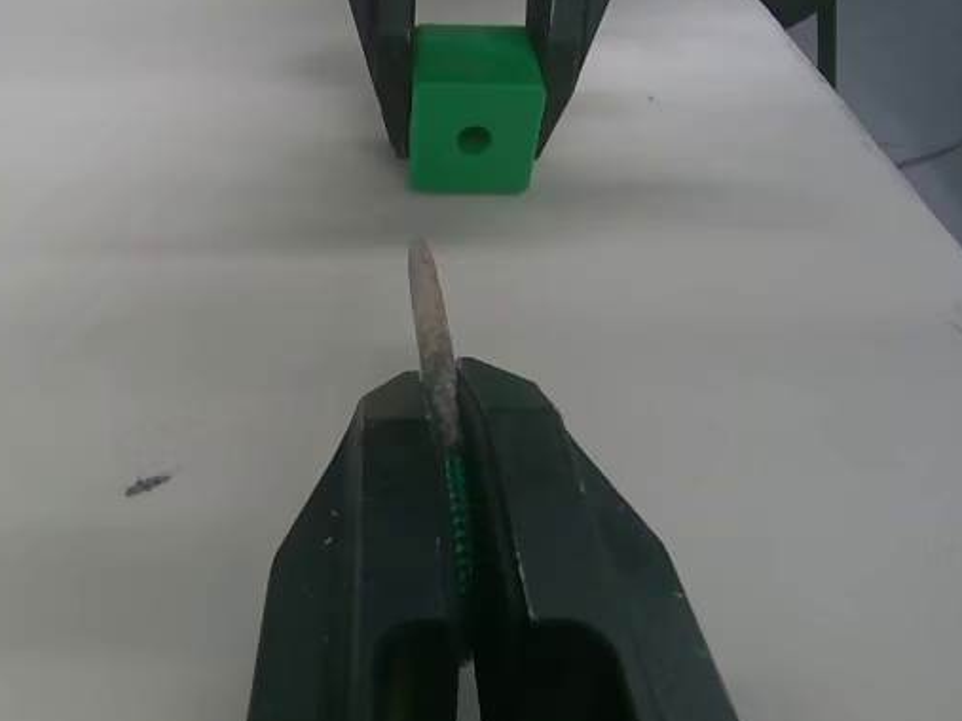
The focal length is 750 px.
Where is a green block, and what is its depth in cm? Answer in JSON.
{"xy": [477, 82], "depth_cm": 15.7}
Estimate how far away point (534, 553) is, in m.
0.06
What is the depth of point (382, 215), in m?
0.17
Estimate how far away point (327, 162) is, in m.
0.19
